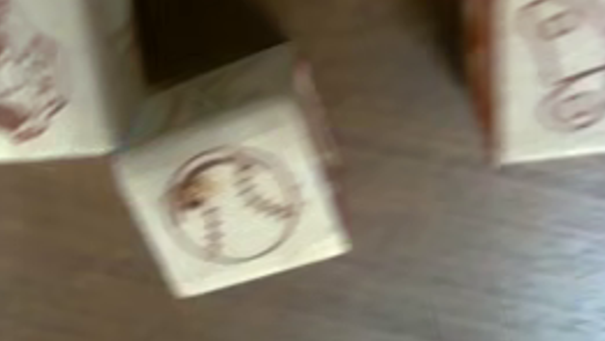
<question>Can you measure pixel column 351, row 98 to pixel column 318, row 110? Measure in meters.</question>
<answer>My estimate is 0.007 m.</answer>
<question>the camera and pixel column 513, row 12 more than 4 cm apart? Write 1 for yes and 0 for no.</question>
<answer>1</answer>
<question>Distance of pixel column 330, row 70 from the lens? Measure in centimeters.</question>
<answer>Pixel column 330, row 70 sits about 14.4 cm away.</answer>
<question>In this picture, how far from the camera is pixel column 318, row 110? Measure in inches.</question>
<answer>Depth: 5.6 in.</answer>
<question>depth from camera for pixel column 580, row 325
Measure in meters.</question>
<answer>It's about 0.168 m away.</answer>
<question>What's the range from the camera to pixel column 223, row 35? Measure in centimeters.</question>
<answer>That's 14.1 cm.</answer>
